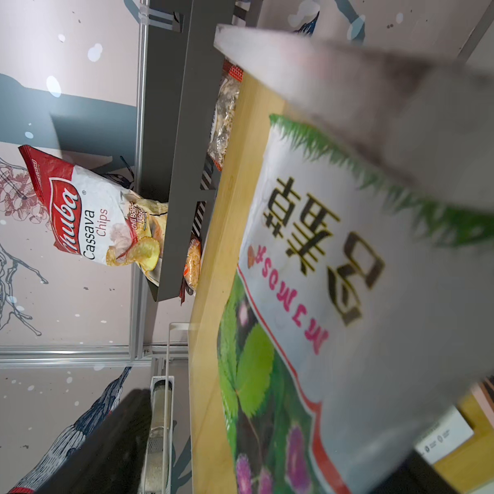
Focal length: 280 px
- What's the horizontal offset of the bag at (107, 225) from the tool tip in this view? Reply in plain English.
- That's 20.1 centimeters to the left.
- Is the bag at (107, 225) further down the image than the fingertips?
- No.
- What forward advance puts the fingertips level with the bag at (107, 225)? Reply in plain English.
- The bag at (107, 225) is 31.1 centimeters ahead.
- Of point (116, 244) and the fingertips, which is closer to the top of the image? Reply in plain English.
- Point (116, 244) is nearer the top of the image than the fingertips.
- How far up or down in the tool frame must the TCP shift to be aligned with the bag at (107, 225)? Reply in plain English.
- The gripper should go 7.0 centimeters down.
